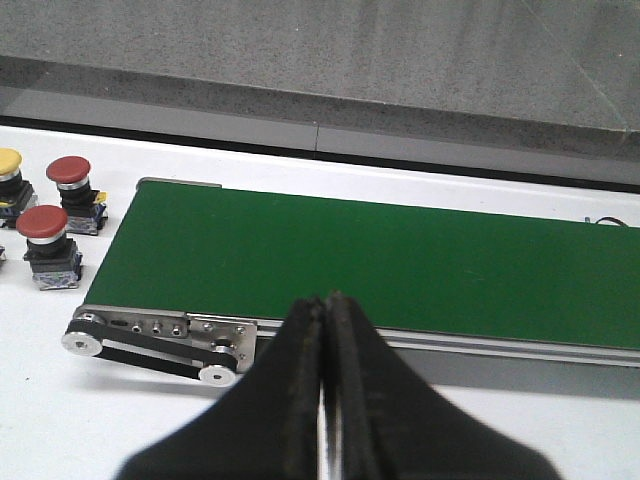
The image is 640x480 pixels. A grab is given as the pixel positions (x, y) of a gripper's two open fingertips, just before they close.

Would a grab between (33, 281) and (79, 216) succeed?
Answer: Yes

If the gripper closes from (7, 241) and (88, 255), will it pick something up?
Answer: Yes

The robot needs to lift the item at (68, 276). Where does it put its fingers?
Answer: [[11, 256], [87, 234]]

